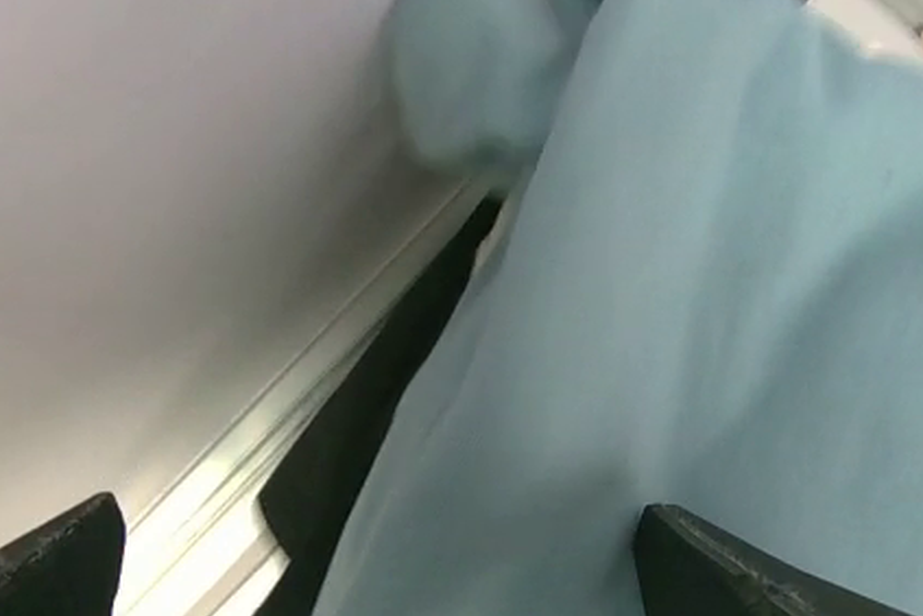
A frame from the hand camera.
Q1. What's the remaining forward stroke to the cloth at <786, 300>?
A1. 3.4 cm.

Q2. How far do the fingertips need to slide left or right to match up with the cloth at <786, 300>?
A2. Right 7.3 cm.

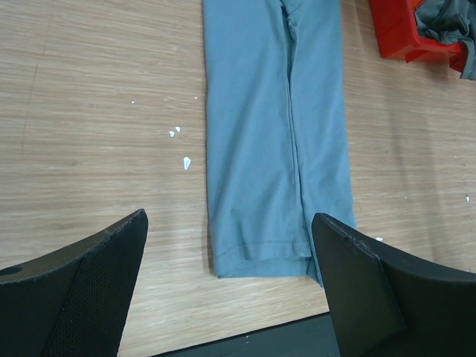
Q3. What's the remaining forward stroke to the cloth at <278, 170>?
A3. 20.0 cm.

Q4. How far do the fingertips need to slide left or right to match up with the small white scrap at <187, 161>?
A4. Left 6.0 cm.

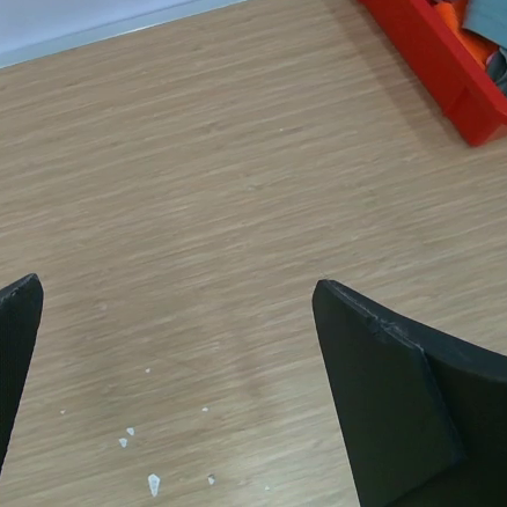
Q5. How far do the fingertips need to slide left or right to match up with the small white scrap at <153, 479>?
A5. Left 2.8 cm.

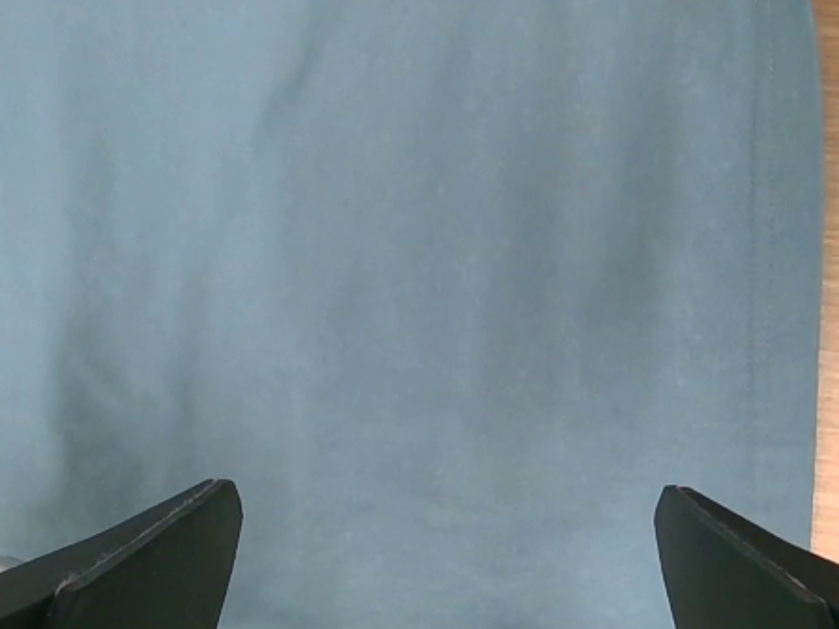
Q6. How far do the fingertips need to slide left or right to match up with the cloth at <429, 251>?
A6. Left 0.9 cm.

